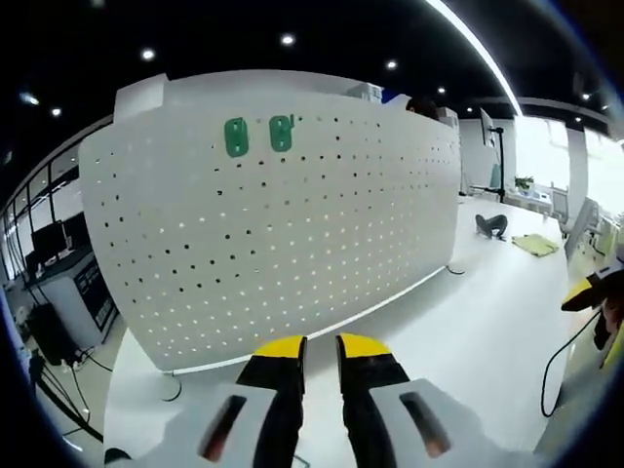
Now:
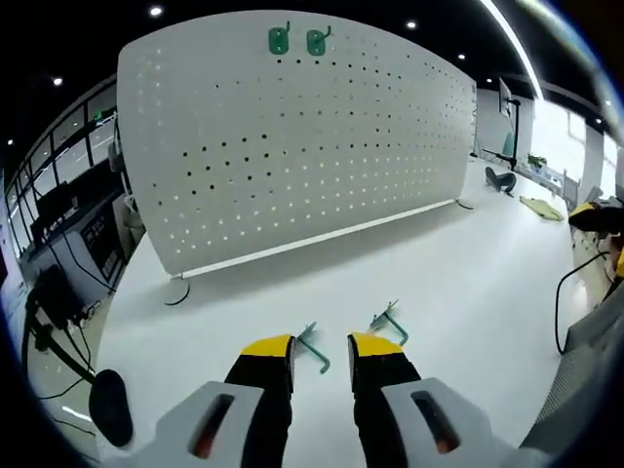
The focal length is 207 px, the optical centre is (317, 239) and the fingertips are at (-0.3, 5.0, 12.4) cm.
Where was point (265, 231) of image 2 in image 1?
[247, 339]
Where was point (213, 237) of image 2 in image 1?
[197, 346]
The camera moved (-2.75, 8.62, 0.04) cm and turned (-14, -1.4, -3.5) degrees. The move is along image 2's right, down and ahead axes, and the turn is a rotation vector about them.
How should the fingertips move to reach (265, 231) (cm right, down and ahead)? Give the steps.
Same point in image 1: (247, 339)
Lens distortion: too large to triangulate
Estimated depth ≈ 30.0 cm
Right of the camera = (x - centre x) · depth / focal length = (265 - 317) · 30.0 / 207 = -7.5 cm
Down from the camera = (y - centre y) · depth / focal length = (231 - 239) · 30.0 / 207 = -1.2 cm
Offset = (right, down, depth) - fingertips = (-7.5, -1.2, 30.0) - (-0.3, 5.0, 12.4) = (-7.2, -6.2, 17.6) cm
Between the fingers? no
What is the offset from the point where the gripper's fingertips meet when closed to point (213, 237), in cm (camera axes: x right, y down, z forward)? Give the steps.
Same point in image 1: (197, 346)
Lens distortion: too large to triangulate
Estimated depth ≈ 26.7 cm
Right of the camera ≈ -14.8 cm
Down from the camera ≈ -0.2 cm
Offset = (right, down, depth) - fingertips = (-14.8, -0.2, 26.7) - (-0.3, 5.0, 12.4) = (-14.5, -5.2, 14.3) cm
Between the fingers? no
